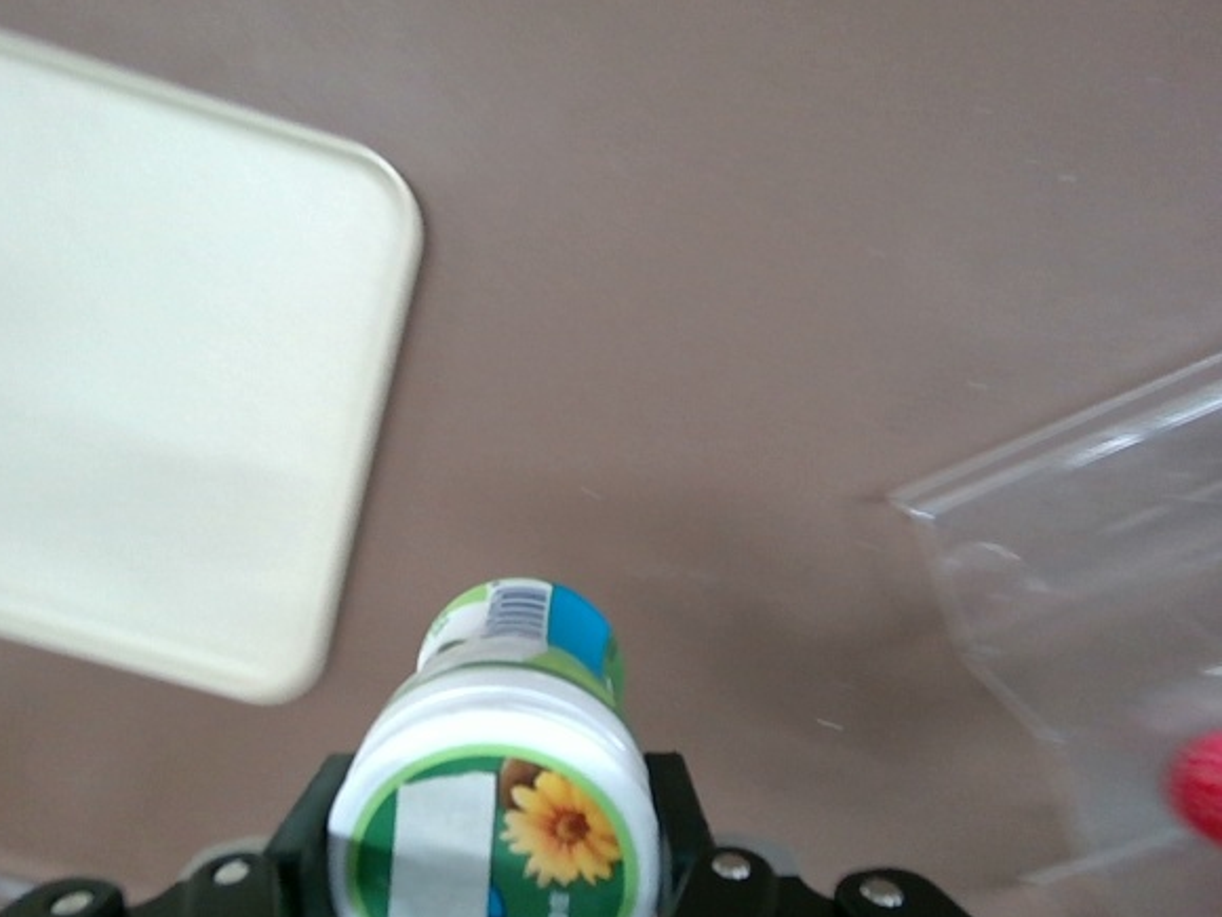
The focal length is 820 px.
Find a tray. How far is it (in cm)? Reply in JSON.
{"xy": [104, 353], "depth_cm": 37.4}
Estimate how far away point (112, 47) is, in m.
0.344
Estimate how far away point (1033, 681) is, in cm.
41.2
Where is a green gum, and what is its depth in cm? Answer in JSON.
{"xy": [500, 835], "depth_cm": 12.7}
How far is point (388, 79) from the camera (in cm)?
34.7
